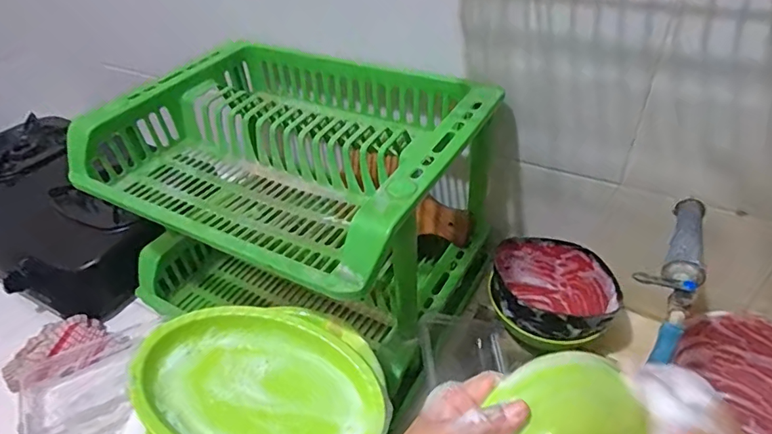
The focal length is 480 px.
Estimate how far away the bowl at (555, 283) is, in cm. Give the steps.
Endpoints: (488, 290), (621, 290)
Actual span ≈ 19.5 cm
Span in pixels = 621 - 488 = 133 px
Distance from the camera = focal length · actual span / span in pixels = 480 · 19.5 / 133 = 70.4 cm
